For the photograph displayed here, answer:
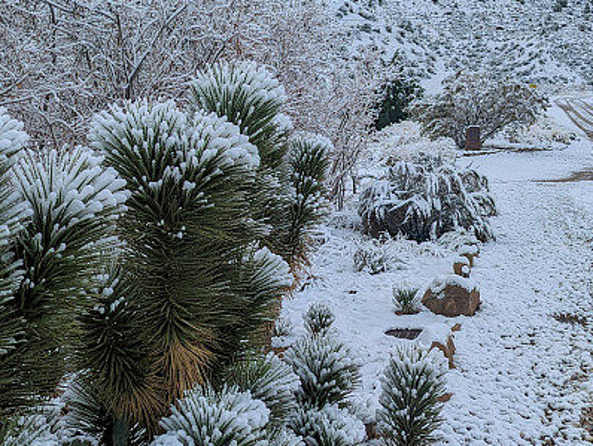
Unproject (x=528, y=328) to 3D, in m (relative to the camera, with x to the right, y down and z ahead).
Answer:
(2.11, 0.96, 5.89)

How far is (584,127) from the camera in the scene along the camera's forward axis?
1011 inches

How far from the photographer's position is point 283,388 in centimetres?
275

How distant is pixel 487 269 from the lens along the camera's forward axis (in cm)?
777

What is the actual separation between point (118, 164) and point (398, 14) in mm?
62409

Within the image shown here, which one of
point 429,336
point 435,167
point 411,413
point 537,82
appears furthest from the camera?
point 537,82

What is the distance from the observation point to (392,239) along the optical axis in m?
8.88

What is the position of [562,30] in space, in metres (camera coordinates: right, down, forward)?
(26.04, -18.80, 62.91)

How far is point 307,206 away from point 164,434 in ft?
3.69

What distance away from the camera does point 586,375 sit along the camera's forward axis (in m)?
4.97

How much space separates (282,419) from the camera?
2783 mm

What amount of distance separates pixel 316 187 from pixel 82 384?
122 cm

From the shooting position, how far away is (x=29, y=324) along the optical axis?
171 centimetres

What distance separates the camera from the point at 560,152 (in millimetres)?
18451

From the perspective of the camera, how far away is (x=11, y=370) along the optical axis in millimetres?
1762

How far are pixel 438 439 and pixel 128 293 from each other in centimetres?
231

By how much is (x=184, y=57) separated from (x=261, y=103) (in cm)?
348

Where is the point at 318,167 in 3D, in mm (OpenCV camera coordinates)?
(99, -241, 2888)

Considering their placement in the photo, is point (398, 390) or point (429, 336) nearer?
point (398, 390)

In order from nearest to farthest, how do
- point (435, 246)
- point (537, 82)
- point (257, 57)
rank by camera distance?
point (257, 57) → point (435, 246) → point (537, 82)

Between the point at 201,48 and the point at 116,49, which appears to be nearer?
the point at 116,49

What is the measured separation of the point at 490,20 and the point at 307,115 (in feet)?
202

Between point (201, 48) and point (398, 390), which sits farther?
point (201, 48)
